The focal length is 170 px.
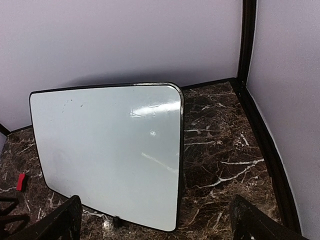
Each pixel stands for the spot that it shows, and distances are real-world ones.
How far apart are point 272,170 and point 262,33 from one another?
1.196 ft

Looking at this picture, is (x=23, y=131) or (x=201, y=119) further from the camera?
(x=23, y=131)

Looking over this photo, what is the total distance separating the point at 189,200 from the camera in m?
0.363

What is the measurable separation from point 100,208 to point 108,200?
44mm

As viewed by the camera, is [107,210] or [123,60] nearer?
[107,210]

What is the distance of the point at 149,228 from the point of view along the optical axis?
1.060ft

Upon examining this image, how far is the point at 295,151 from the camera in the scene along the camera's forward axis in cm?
31.5

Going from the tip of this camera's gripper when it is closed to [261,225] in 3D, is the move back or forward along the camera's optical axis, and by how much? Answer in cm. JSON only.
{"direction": "back", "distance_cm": 3.5}

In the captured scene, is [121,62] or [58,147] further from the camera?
[121,62]

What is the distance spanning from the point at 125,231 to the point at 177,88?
34.4 centimetres

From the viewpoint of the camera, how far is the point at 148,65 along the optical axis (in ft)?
1.718

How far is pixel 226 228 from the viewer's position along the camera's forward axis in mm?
303

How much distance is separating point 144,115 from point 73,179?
260mm

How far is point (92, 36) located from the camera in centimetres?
42.3

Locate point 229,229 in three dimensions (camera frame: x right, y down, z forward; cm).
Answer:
(16.3, 24.0, 29.9)

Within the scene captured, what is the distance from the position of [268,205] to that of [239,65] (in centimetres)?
45.3

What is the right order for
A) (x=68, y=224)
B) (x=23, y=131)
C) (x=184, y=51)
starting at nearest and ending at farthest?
(x=68, y=224), (x=184, y=51), (x=23, y=131)

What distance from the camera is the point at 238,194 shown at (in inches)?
13.45

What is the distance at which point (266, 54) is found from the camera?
1.240 feet

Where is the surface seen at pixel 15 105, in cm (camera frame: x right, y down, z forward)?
(-63.4, -6.6, 59.2)

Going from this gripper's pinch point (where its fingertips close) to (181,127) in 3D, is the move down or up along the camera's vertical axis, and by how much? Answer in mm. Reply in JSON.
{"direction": "up", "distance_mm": 41}

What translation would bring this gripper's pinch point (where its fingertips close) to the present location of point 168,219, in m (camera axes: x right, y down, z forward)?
(0.025, 0.143, 0.204)

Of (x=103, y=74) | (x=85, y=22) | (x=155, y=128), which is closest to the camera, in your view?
(x=155, y=128)

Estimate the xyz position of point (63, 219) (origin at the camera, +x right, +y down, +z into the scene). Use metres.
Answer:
(-0.048, 0.051, 0.070)

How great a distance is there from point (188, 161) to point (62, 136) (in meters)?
0.313

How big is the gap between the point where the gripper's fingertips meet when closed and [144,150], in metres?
0.190

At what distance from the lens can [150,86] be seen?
25.8cm
